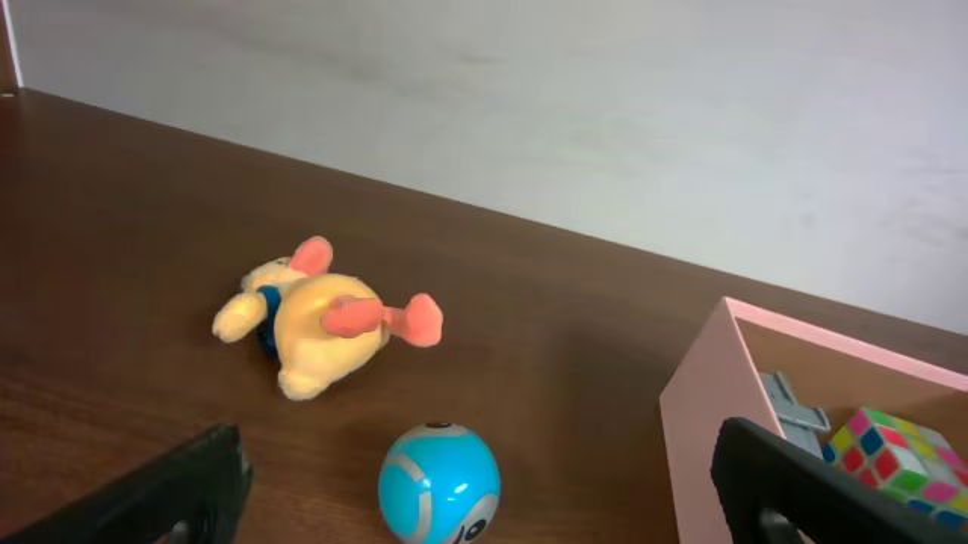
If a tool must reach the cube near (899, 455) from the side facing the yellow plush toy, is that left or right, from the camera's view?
left

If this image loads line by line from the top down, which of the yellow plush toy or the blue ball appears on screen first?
the yellow plush toy

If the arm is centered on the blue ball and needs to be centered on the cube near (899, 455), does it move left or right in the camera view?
right

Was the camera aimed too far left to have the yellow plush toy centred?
no

